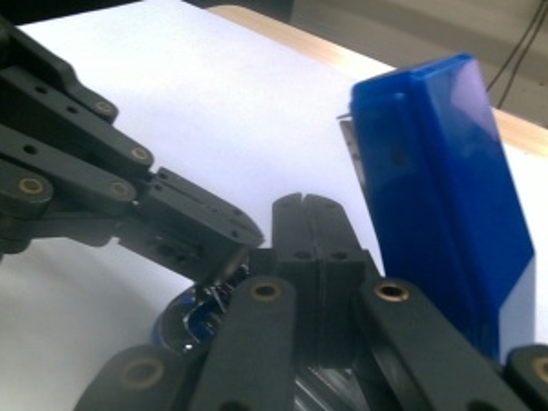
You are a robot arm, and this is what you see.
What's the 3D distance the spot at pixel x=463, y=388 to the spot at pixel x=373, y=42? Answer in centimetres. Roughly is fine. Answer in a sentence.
The segment joining the spot at pixel x=463, y=388 and the spot at pixel x=373, y=42 has a length of 145 centimetres.
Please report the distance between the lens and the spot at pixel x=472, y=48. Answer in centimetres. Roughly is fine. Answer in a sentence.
The estimated depth of the spot at pixel x=472, y=48 from the camera is 119 centimetres.
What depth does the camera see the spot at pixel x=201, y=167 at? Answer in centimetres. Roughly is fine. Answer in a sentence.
The range from the camera to the spot at pixel x=201, y=167 is 23 centimetres.
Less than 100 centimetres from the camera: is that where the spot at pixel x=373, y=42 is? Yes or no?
No
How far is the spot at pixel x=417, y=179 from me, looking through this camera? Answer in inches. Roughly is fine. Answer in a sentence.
Looking through the camera, the spot at pixel x=417, y=179 is about 3 inches away.
